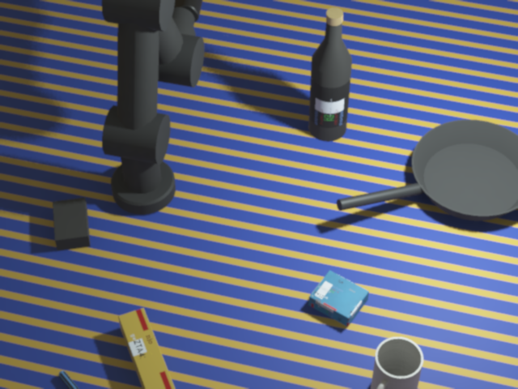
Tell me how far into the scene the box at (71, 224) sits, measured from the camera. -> 2.04 meters
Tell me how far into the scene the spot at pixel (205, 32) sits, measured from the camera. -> 2.41 meters
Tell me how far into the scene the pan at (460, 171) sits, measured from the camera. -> 2.15 meters
